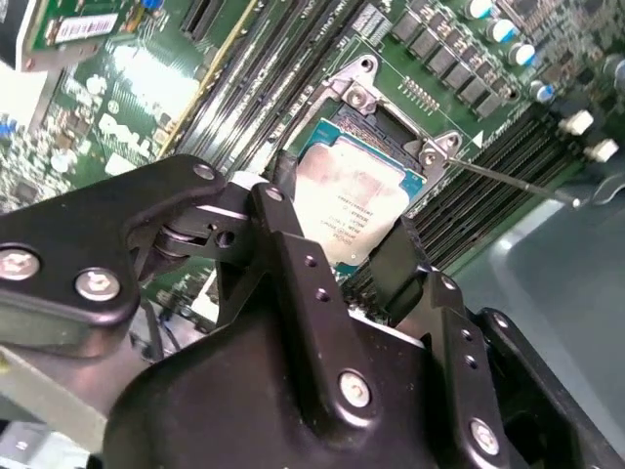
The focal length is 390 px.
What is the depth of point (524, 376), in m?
0.099
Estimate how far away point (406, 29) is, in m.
0.158
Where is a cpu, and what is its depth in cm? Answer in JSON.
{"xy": [356, 195], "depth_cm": 14.5}
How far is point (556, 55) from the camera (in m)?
0.167
